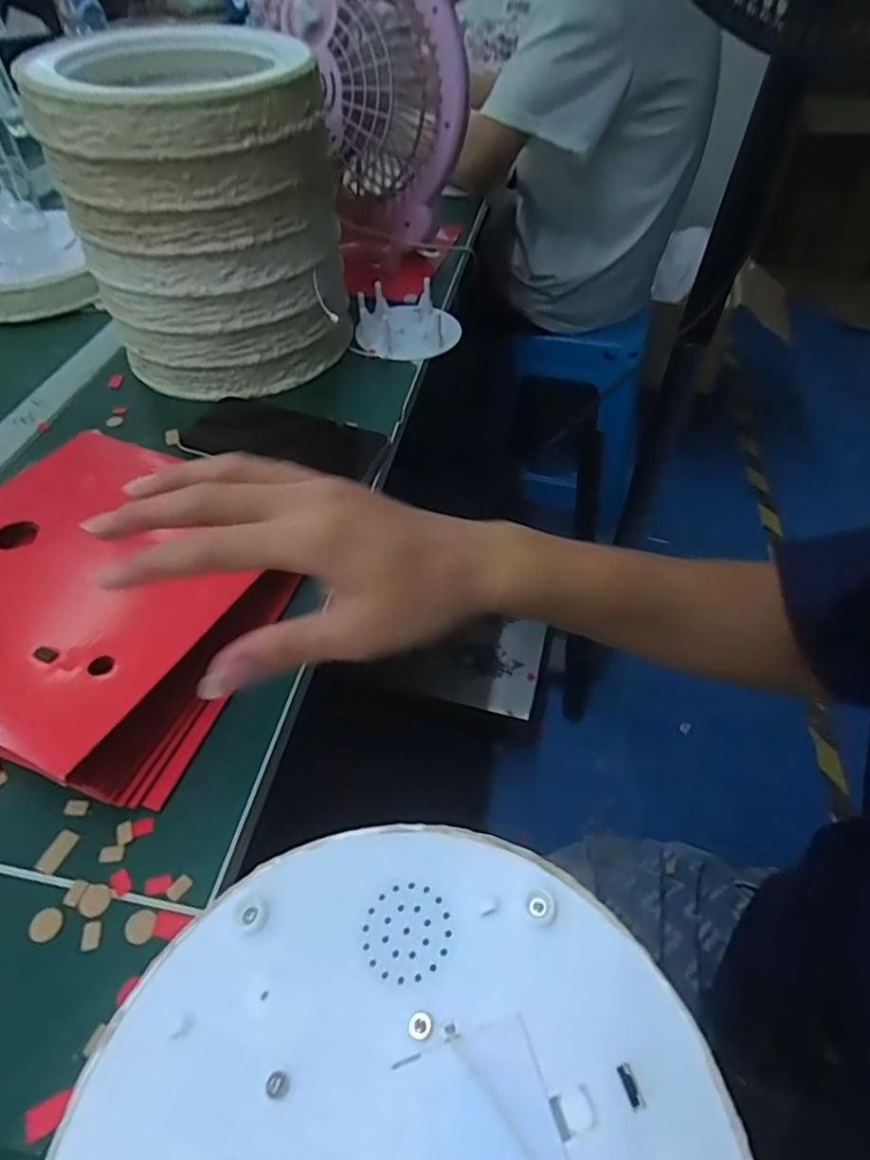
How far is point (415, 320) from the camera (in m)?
0.60
